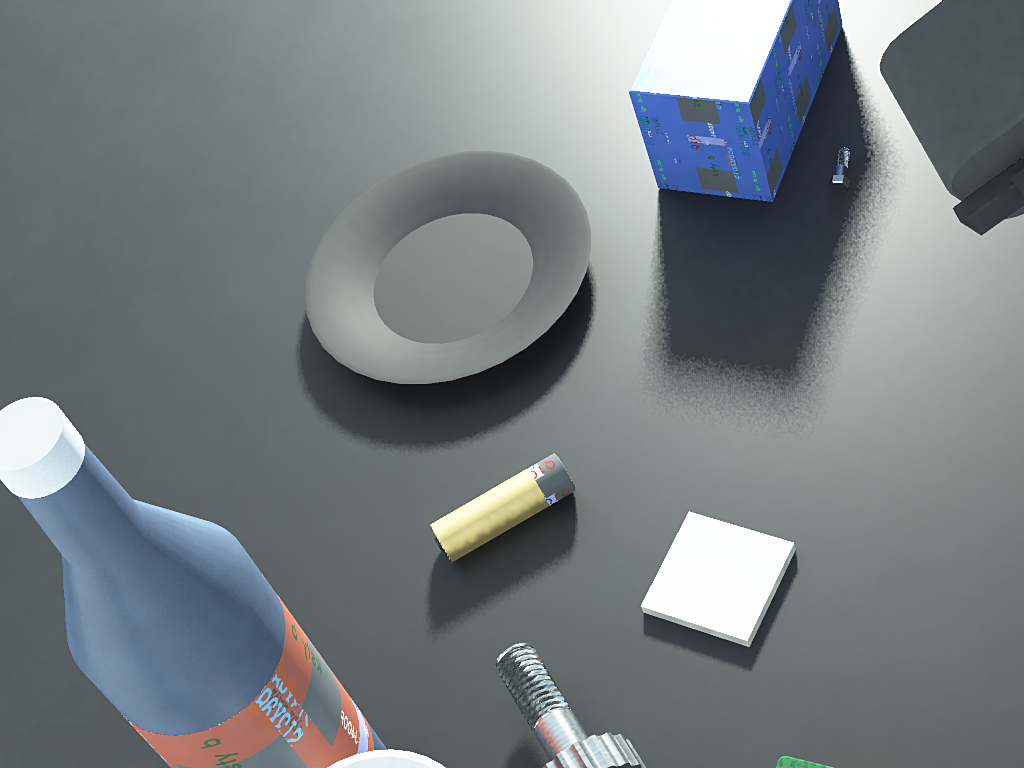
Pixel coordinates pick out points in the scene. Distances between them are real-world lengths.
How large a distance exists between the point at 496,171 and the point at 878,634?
1.164ft

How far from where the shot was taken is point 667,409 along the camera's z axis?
965 millimetres

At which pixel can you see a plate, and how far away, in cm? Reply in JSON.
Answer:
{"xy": [448, 267], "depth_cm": 105.4}

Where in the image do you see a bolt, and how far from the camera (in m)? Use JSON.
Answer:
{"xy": [840, 177], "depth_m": 1.011}

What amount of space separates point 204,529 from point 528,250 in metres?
0.359

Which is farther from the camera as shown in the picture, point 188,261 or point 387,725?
point 188,261

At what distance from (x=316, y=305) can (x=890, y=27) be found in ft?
1.155

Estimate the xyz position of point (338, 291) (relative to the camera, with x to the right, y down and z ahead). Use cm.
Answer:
(-9.4, -5.0, 105.4)

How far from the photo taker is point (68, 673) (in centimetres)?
96.7

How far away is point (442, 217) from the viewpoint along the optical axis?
3.534ft

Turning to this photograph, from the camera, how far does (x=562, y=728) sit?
83.8 centimetres

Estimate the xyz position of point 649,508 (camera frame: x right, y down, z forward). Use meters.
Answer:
(0.066, 0.060, 0.933)

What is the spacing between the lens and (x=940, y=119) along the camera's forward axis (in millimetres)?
528

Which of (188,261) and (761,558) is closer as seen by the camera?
(761,558)

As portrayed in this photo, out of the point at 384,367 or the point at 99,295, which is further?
the point at 99,295

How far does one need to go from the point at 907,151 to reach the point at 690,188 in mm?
115

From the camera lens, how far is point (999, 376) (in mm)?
925

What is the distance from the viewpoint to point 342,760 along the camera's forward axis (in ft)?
2.571

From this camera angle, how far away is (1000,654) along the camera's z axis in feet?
2.761
